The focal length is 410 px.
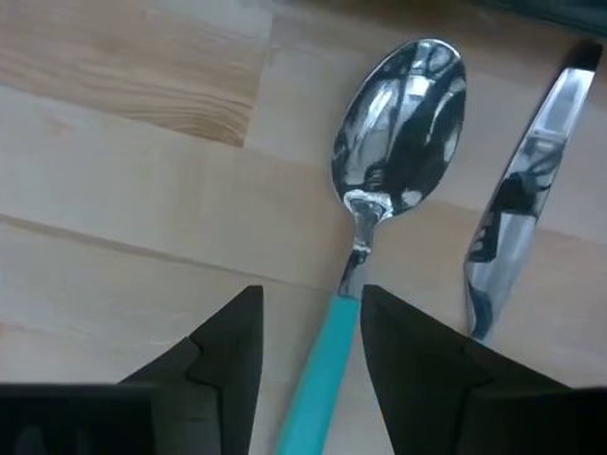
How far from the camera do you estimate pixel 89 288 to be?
0.15 meters

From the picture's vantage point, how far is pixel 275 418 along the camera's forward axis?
168mm

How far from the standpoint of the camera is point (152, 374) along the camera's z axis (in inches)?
2.32

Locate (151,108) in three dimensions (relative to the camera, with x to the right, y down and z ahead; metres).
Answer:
(-0.050, -0.039, 0.132)

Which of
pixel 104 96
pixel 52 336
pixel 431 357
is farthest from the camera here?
pixel 52 336

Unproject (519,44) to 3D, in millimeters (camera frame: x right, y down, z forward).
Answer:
(69, -59, 137)

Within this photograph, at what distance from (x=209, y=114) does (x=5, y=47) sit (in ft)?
0.22

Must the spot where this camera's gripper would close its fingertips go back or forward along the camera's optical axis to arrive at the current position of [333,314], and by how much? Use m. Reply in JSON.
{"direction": "forward", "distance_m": 0.040}

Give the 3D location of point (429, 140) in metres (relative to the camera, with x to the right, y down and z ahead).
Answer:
(0.038, -0.027, 0.129)

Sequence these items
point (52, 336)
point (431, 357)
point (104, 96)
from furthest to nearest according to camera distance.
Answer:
point (52, 336) > point (104, 96) > point (431, 357)

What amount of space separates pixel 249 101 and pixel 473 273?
103 mm

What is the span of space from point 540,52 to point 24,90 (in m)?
0.17

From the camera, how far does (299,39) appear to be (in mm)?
130

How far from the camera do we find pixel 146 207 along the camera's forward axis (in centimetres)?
14.0

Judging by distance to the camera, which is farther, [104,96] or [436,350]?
[104,96]

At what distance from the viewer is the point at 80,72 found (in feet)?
0.42

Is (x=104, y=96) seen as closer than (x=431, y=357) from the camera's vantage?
No

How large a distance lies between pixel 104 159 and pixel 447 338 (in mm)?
119

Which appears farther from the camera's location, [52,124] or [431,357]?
[52,124]

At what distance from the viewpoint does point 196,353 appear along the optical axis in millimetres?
66

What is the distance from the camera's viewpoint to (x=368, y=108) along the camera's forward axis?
12.8cm

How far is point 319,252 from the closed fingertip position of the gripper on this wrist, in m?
0.04

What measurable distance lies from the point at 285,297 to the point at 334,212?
0.04 meters

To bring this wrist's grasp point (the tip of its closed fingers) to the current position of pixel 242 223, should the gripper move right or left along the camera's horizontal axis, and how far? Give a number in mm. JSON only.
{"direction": "left", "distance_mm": 25}

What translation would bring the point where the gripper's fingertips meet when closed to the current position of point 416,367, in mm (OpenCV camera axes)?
(17, 6, -35)

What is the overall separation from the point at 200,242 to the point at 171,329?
37mm

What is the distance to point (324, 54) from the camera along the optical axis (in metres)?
0.13
